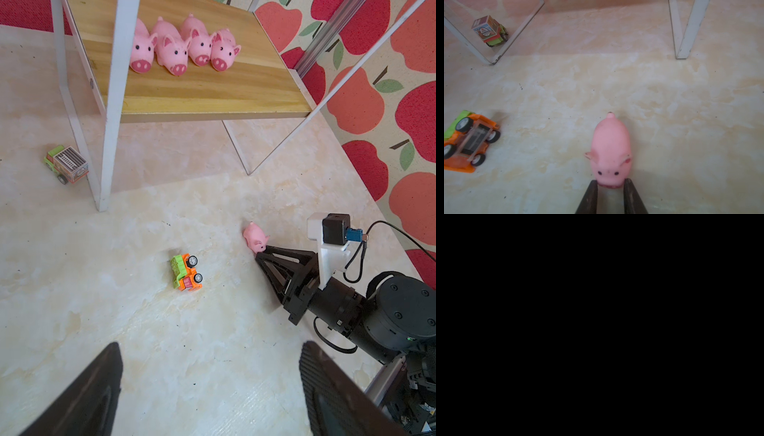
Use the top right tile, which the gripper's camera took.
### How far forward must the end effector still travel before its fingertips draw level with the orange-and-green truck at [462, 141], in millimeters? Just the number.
31

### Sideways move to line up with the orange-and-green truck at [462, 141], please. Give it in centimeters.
left by 13.0

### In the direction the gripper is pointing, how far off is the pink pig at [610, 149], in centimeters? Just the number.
0.7

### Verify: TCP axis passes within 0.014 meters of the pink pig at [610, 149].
no

